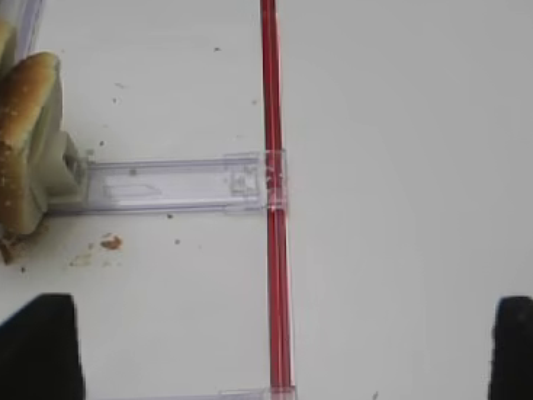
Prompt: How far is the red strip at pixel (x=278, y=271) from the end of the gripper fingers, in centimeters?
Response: Close to 26 cm.

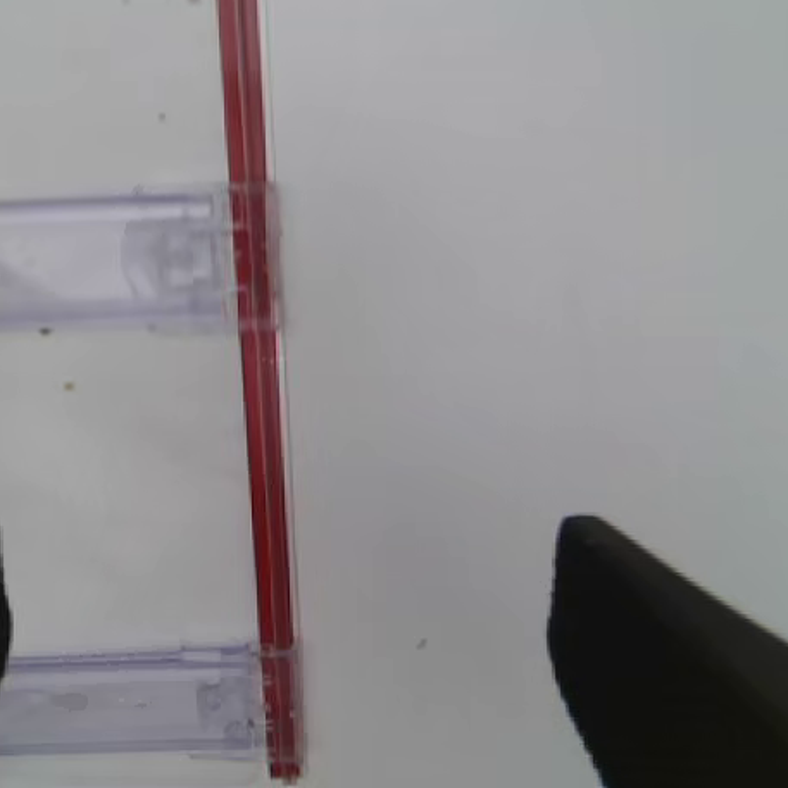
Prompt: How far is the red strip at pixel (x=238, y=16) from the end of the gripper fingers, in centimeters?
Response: Close to 15 cm.

